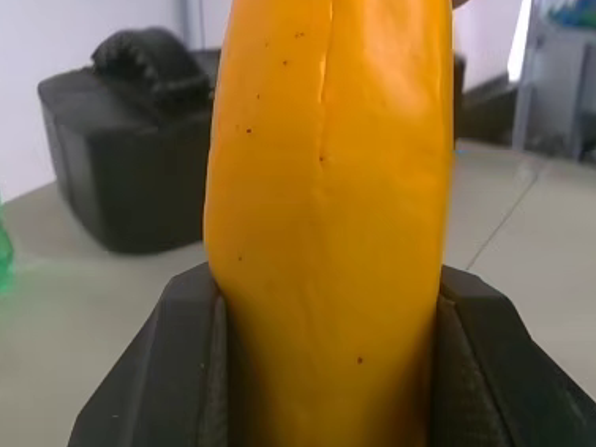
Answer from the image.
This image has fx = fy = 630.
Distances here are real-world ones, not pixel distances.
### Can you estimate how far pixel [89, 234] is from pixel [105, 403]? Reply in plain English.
~472 mm

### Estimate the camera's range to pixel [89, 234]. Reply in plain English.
It's 509 mm away.

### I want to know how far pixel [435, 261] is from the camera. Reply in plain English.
Approximately 78 mm.

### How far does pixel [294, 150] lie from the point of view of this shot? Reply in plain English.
I'd estimate 74 mm.

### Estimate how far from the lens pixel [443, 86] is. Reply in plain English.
Pixel [443, 86] sits about 80 mm away.

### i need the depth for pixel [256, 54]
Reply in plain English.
The depth is 77 mm.

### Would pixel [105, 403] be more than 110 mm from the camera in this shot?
No

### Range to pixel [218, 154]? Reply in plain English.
Estimated at 81 mm.

